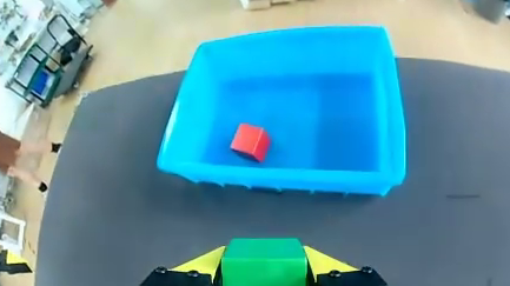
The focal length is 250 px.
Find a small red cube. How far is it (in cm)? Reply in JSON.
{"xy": [250, 141], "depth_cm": 25.8}
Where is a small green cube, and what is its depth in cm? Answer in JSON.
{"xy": [264, 284], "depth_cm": 8.9}
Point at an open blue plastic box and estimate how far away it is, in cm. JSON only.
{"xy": [276, 175], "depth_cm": 19.5}
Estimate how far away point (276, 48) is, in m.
0.27
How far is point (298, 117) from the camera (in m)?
0.29
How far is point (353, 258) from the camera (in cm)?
21.8
